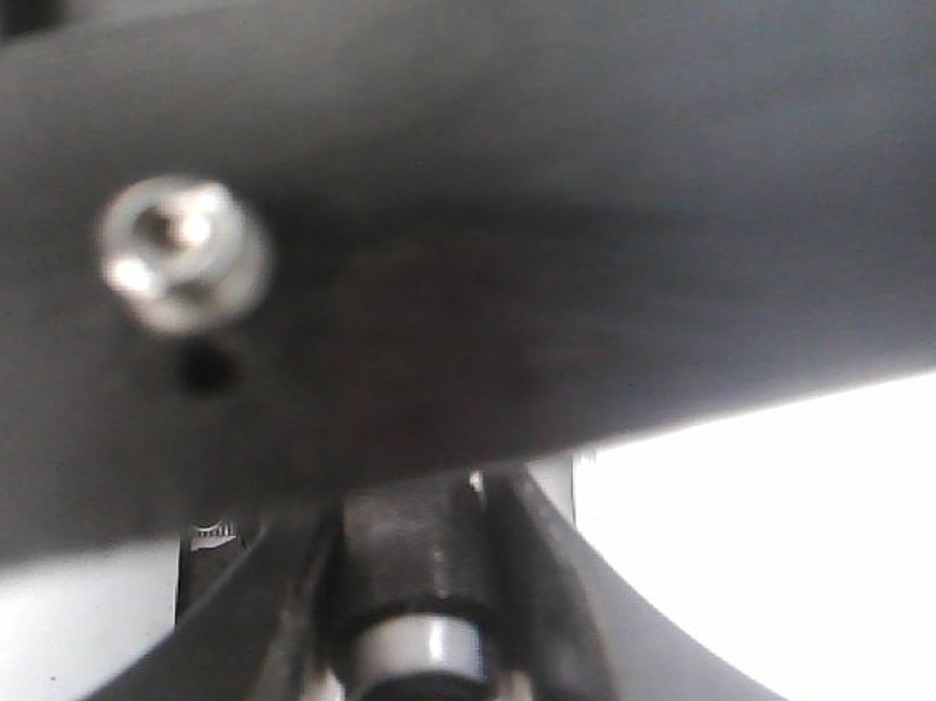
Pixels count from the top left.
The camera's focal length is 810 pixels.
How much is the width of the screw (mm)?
25 mm
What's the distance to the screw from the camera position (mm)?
136 mm
